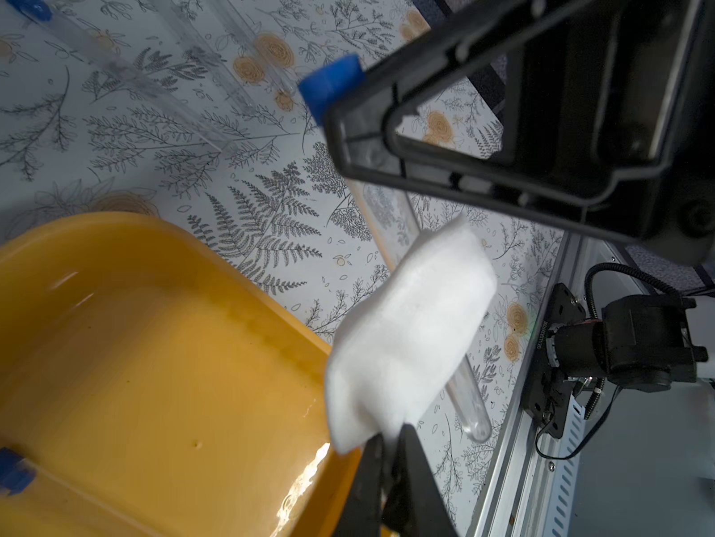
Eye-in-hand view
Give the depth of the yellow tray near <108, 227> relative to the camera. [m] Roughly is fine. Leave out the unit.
0.17
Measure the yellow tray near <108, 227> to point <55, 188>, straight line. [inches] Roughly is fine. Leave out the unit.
4
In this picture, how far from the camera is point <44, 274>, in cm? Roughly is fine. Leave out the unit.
17
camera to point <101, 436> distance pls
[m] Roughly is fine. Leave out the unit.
0.19
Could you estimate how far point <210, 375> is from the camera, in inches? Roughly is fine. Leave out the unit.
9
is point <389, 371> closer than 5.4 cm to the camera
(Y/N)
N
